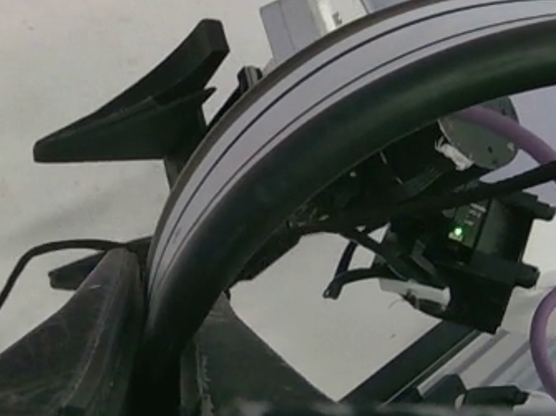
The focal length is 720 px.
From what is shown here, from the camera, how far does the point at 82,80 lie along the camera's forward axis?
2.031 ft

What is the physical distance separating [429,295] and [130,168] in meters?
0.309

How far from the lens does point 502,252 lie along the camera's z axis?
40.6 cm

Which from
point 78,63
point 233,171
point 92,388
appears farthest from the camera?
point 78,63

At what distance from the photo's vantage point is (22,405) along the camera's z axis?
6.9cm

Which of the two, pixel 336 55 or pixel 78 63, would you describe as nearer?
pixel 336 55

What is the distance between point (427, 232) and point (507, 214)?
4.5cm

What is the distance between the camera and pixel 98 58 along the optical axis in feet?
2.079

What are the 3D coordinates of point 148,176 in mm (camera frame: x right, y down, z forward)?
(-117, -28, 633)

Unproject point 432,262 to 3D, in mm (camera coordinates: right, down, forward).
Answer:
(82, 29, 404)

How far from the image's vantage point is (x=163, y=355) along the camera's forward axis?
0.095m

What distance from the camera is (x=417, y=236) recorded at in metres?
0.405

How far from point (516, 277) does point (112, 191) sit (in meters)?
0.342

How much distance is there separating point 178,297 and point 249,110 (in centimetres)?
3.3

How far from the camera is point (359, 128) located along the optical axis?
87mm

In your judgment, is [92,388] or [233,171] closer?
[92,388]

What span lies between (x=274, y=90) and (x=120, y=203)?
51.7cm

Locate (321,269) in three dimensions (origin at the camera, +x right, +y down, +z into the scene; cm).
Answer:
(4.0, 6.0, 72.0)

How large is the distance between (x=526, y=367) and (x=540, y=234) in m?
0.479

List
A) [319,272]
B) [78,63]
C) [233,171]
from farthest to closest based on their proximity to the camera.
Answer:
[319,272], [78,63], [233,171]

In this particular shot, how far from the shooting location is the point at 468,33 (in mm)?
93

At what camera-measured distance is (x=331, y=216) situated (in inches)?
15.08

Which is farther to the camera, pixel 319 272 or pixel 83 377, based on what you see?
pixel 319 272
